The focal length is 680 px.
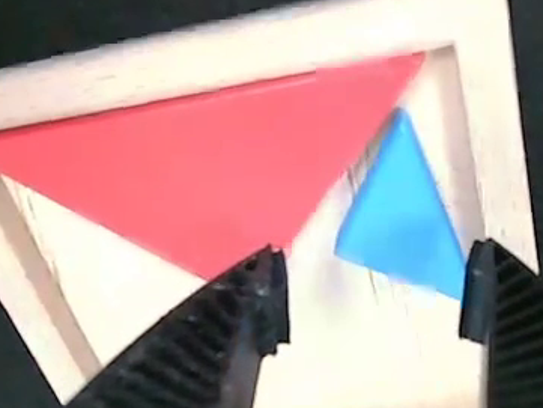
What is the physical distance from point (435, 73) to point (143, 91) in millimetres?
56

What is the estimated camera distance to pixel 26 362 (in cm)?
18.5

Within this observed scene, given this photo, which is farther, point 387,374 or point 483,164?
point 387,374

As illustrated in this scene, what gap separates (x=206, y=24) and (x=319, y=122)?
2.8cm

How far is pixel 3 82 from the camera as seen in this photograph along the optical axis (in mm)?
135

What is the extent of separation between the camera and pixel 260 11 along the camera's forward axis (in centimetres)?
12.8

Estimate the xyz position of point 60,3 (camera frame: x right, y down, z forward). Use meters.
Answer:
(-0.040, -0.038, 0.132)

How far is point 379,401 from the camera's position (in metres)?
0.177

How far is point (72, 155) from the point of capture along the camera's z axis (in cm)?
14.3

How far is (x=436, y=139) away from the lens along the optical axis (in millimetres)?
134

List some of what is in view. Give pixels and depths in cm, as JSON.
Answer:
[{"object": "smaller tray triangle", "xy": [402, 222], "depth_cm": 13.8}, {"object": "larger tray triangle", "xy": [206, 166], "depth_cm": 14.1}]

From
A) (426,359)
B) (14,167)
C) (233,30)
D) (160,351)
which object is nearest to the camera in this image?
(160,351)

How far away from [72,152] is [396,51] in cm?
6.8

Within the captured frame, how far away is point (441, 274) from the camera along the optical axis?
14.4cm

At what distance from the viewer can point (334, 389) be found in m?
0.175

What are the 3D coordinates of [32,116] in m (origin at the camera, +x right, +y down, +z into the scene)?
(-0.047, -0.017, 0.139)

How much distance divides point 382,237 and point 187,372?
5.6 cm

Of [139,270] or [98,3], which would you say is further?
[139,270]
